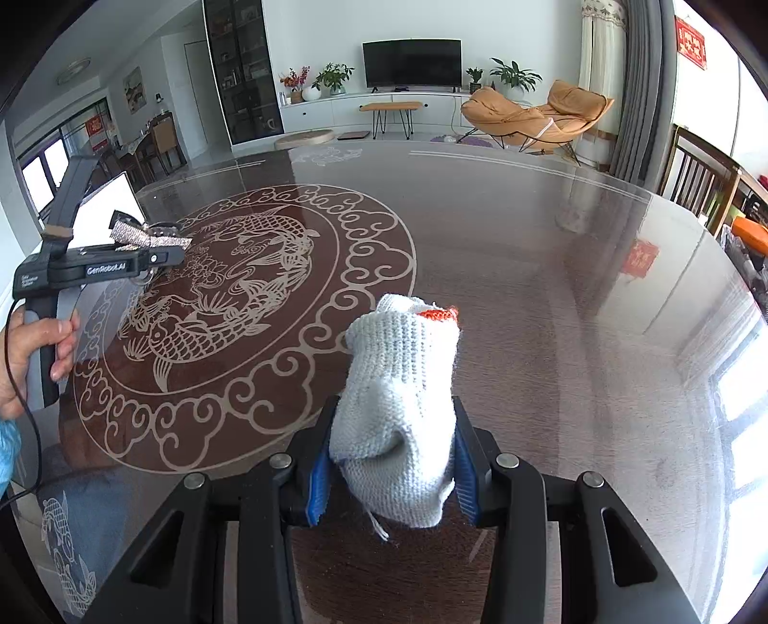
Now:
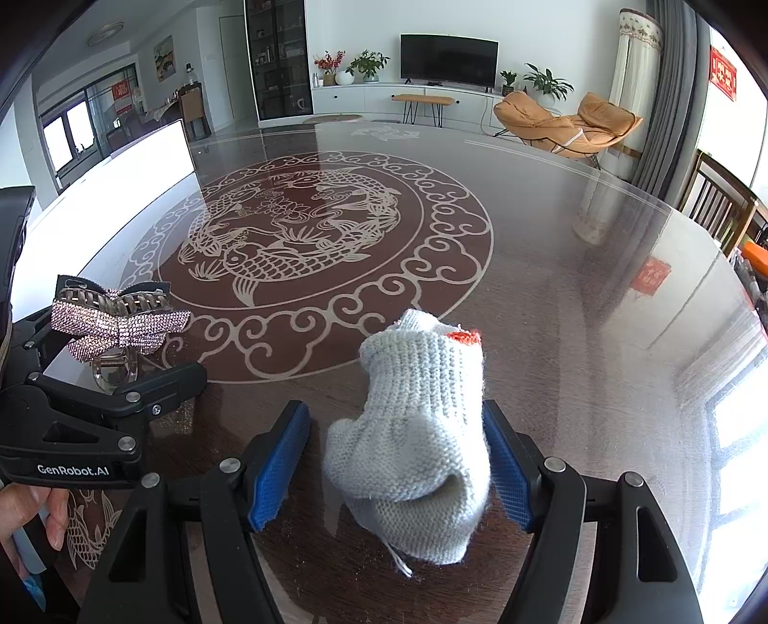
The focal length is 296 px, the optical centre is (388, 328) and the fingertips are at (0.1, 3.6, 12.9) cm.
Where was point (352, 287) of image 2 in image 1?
[247, 369]
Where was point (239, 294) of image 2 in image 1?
[157, 377]
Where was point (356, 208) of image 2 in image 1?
[269, 262]
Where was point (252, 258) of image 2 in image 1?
[170, 334]
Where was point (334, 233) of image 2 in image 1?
[242, 299]
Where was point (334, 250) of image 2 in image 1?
[238, 322]
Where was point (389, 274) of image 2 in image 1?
[285, 349]
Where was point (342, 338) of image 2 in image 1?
[234, 430]
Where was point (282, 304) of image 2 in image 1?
[188, 390]
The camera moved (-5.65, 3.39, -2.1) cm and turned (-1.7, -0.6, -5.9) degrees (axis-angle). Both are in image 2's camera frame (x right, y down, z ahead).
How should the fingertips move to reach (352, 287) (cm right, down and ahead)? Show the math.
Match in image 1: (247, 369)
Lens distortion: too large to triangulate
Estimated depth ≈ 17.1 cm
Right of the camera = (x − centre x) × depth ÷ focal length = (352 − 388) × 17.1 ÷ 296 = -2.1 cm
Down from the camera = (y − centre y) × depth ÷ focal length = (287 − 328) × 17.1 ÷ 296 = -2.4 cm
From the fingertips = (right, down, depth) − fingertips = (-2.1, -2.4, 17.1) − (0.1, 3.6, 12.9) = (-2.2, -6.0, 4.2) cm
Between the fingers? no
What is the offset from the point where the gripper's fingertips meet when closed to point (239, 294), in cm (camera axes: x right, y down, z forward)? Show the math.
Match in image 1: (157, 377)
Lens distortion: too large to triangulate
Estimated depth ≈ 17.1 cm
Right of the camera ≈ -9.5 cm
Down from the camera ≈ -2.2 cm
From the fingertips = (right, down, depth) − fingertips = (-9.5, -2.2, 17.1) − (0.1, 3.6, 12.9) = (-9.6, -5.8, 4.2) cm
Between the fingers? no
